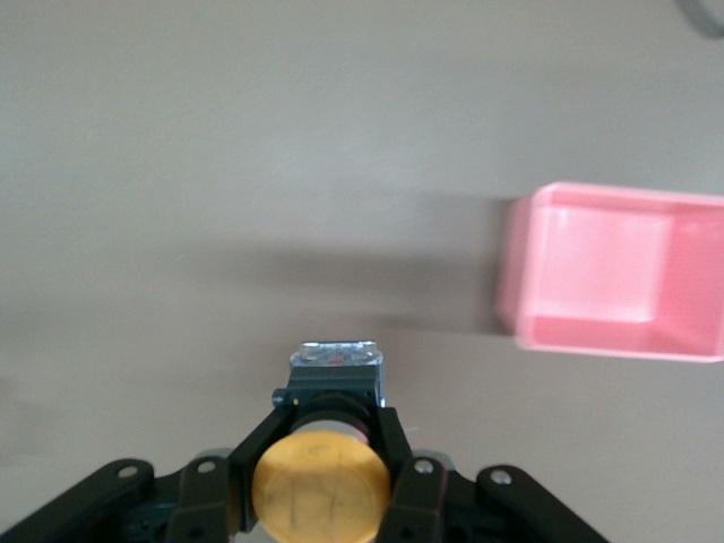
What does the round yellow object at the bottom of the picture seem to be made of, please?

It seems to be made of wood, possibly painted or stained yellow.

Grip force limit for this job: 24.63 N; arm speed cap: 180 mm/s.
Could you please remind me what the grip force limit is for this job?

24.63 N

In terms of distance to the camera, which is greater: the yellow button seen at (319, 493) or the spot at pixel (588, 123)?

The spot at pixel (588, 123) sits farther back.

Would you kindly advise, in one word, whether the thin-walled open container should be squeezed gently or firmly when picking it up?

Gently

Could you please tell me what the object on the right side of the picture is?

It is an open, pink, box-shaped container.

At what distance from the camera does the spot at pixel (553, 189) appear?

Around 28 centimeters.

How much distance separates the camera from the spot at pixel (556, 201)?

34 centimeters or so.

